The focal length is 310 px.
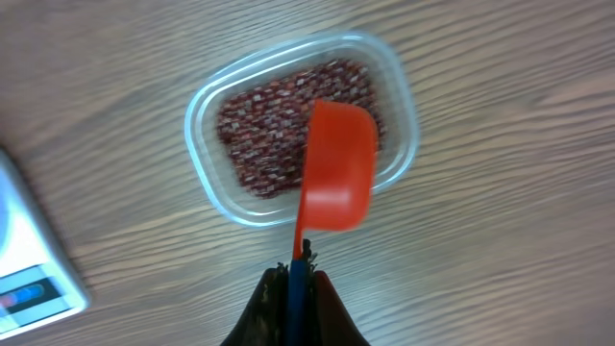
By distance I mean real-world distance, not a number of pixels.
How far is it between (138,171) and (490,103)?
33.6 cm

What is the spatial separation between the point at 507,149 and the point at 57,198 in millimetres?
436

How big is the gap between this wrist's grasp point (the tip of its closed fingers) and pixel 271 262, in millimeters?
229

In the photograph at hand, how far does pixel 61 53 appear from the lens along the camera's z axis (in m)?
0.272

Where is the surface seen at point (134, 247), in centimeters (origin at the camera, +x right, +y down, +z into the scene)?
(-17.0, 7.5, 30.8)

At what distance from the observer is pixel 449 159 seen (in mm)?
298

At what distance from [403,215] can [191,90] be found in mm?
232

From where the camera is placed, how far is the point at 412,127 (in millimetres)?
219

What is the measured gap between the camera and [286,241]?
12.22 inches

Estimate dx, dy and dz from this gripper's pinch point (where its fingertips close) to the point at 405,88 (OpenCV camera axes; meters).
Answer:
(0.069, -0.091, 0.118)

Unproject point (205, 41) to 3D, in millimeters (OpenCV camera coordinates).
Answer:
(-88, -114, 273)

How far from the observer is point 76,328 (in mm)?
324

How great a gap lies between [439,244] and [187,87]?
0.939ft

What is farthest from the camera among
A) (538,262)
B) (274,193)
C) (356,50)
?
(538,262)

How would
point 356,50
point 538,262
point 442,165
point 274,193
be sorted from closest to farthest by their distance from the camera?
point 356,50 → point 274,193 → point 442,165 → point 538,262

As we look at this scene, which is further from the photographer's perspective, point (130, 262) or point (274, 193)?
point (130, 262)

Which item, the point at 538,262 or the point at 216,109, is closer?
the point at 216,109

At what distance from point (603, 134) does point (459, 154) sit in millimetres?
139

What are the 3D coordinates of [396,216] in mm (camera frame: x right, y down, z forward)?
(90, 44, 308)

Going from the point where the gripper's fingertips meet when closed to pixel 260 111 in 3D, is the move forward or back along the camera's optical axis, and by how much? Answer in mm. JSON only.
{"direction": "forward", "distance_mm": 159}

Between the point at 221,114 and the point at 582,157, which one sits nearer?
the point at 221,114

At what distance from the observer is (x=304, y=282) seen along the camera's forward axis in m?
0.081

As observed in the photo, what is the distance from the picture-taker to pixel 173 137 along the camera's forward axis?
0.288 m

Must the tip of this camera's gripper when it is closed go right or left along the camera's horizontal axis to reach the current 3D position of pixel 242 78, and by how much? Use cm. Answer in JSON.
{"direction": "left", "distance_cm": 4.3}

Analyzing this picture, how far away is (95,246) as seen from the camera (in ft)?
1.008

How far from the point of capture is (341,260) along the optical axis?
315mm

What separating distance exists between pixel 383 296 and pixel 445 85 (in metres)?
0.218
